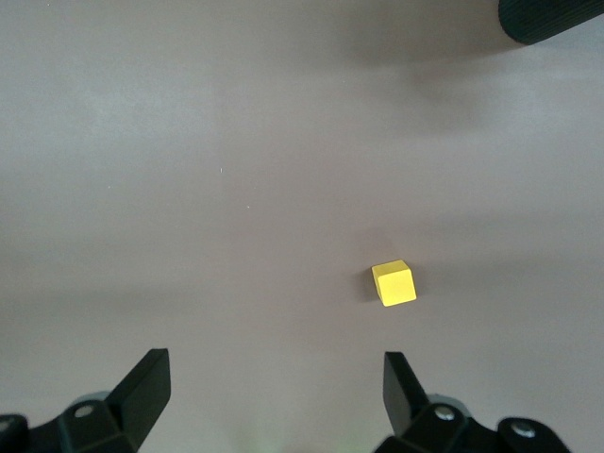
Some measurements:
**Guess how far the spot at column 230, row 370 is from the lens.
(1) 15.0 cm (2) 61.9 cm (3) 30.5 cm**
2

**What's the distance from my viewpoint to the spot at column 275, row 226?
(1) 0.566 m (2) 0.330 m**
1

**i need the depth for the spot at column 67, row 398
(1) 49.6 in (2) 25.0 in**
2

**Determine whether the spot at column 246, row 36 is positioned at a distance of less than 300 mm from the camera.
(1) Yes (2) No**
2

